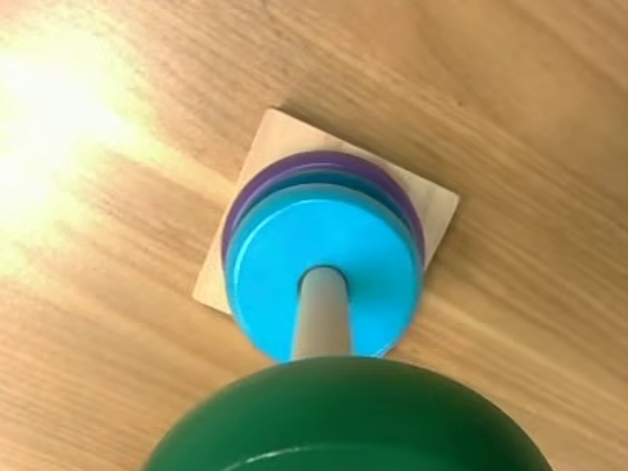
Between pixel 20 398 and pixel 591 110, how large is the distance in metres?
0.286

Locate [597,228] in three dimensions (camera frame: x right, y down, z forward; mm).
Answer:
(125, -3, 274)

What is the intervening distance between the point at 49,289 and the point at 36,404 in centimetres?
5.9

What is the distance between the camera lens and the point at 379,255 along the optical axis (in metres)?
0.198

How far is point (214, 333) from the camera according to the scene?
28.7cm

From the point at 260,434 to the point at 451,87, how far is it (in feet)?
0.714

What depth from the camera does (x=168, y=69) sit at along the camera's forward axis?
10.39 inches

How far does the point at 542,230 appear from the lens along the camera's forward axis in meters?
0.275

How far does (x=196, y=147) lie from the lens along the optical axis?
0.886 feet

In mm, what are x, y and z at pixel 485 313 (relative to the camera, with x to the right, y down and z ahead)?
(78, 36, 283)

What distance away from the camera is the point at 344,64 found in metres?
0.262

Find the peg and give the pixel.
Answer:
(322, 307)

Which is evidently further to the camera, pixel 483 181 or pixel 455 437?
pixel 483 181

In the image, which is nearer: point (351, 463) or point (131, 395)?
point (351, 463)

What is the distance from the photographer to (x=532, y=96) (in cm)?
26.3

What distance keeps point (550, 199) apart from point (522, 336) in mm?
64

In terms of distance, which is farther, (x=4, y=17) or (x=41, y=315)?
(x=41, y=315)

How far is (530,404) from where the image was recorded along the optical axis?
293mm
